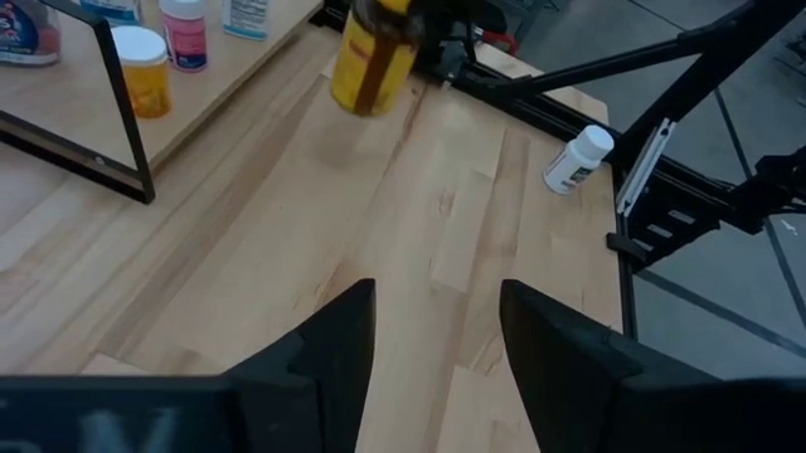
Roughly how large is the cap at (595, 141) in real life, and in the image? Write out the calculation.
Actual size ≈ 4.4 cm
Endpoints: (583, 154), (606, 131)
Size in pixels = √((606 − 583)² + (154 − 131)²) = 33 px
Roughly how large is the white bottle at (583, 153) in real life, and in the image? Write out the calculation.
Actual size ≈ 10.4 cm
Endpoints: (549, 188), (606, 131)
Size in pixels = √((606 − 549)² + (188 − 131)²) = 81 px
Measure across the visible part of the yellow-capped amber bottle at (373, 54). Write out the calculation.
Actual size ≈ 6.9 cm
Endpoints: (341, 46), (411, 64)
Size in pixels = √((411 − 341)² + (64 − 46)²) = 72 px
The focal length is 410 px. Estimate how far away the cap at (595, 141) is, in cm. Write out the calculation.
Depth = focal length × actual size / size in pixels = 410 × 4.4 / 33 = 54.7 cm
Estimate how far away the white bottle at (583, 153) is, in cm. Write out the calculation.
Depth = focal length × actual size / size in pixels = 410 × 10.4 / 81 = 52.6 cm
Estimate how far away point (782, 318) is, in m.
1.980
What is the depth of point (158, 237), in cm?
36.4
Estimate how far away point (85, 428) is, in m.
0.034
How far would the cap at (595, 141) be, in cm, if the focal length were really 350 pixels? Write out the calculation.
Depth = focal length × actual size / size in pixels = 350 × 4.4 / 33 = 46.7 cm
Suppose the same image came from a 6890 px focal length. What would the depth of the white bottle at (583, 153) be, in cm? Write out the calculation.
Depth = focal length × actual size / size in pixels = 6890 × 10.4 / 81 = 884.6 cm
